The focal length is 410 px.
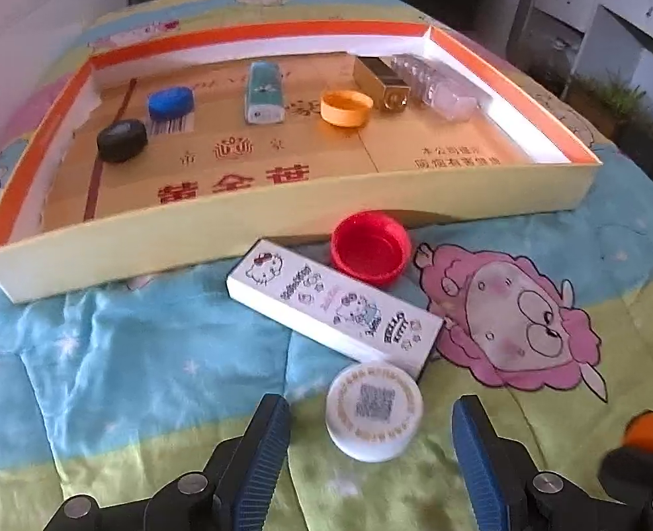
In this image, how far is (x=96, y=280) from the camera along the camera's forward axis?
151 mm

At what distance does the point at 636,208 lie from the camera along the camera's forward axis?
0.212 meters

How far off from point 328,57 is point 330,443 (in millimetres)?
305

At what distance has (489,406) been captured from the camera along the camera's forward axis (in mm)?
127

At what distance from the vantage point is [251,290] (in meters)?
0.144

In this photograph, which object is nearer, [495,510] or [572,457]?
[495,510]

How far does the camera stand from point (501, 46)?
6.568ft

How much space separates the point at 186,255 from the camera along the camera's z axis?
0.514 ft

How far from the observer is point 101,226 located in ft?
0.435

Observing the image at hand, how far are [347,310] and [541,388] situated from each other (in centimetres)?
7.8

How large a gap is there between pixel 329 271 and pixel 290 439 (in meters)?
0.062

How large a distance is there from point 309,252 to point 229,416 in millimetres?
74

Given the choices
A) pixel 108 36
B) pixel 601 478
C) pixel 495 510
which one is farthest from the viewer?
pixel 108 36

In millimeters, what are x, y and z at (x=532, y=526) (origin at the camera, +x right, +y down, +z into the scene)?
(39, 51, 60)

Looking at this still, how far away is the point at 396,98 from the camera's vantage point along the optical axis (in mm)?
243

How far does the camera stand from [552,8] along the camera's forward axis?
1.135 meters

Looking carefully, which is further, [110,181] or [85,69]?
[85,69]

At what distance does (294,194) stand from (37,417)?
0.129 meters

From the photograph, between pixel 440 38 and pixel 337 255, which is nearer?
pixel 337 255

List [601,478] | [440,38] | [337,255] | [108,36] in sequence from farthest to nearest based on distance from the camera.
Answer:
[108,36] > [440,38] > [337,255] > [601,478]

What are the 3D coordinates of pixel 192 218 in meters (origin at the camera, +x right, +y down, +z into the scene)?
(-0.049, -0.018, 0.143)

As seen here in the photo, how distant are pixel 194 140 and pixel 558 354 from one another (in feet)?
0.695

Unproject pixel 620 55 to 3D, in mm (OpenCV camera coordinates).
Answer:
(1047, -813, 1068)
